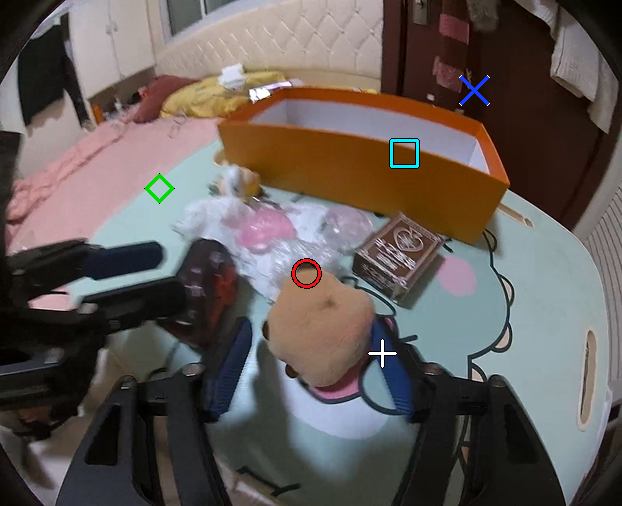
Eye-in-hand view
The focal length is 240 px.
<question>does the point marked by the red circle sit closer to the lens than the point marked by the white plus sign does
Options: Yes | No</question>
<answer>No</answer>
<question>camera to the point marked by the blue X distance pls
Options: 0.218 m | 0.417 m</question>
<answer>0.417 m</answer>
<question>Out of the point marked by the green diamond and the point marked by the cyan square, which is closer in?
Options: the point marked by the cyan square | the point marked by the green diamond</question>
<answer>the point marked by the cyan square</answer>
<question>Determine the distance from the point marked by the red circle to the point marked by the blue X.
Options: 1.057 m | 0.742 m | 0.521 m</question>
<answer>0.742 m</answer>
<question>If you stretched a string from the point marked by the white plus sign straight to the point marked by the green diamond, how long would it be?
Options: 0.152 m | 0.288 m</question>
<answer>0.288 m</answer>
